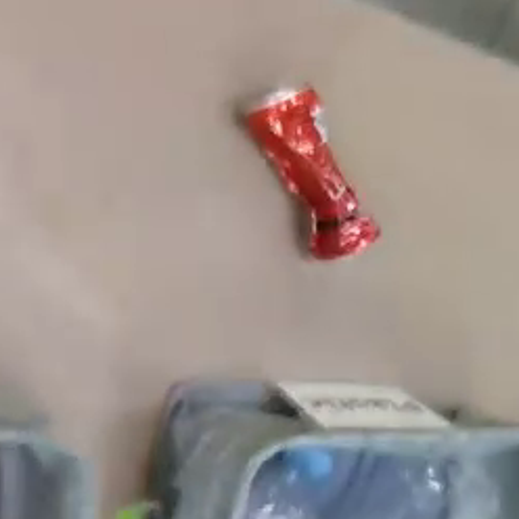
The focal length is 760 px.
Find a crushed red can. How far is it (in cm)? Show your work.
Position in the image: (283, 120)
Opposite edges: (272, 92), (353, 253)
Apparent size = √((353 - 272)² + (253 - 92)²) = 180 px
Physical size ≈ 12.0 cm
Distance = focal length · physical size / apparent size = 760 · 12.0 / 180 = 50.7 cm
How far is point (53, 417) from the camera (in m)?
0.44
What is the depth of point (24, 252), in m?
0.43
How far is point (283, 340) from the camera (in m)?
0.53
